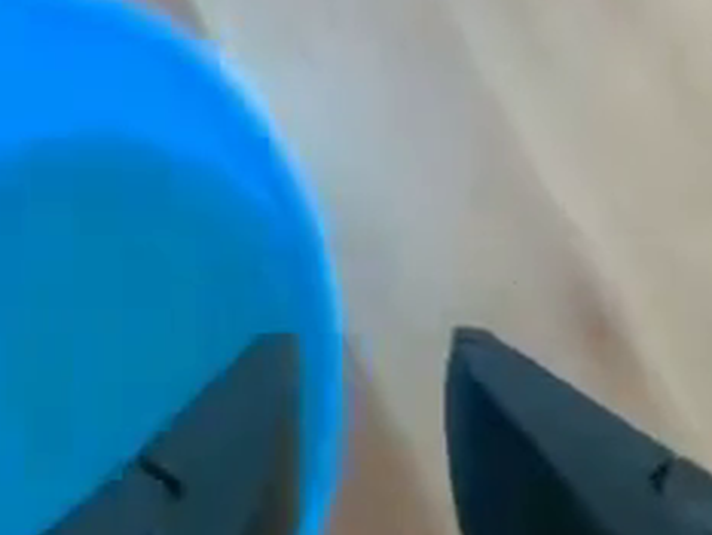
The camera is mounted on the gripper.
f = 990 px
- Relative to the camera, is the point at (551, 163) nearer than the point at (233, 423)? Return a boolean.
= false
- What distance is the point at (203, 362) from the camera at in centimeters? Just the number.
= 18.2
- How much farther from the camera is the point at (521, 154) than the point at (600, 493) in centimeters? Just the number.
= 11.0
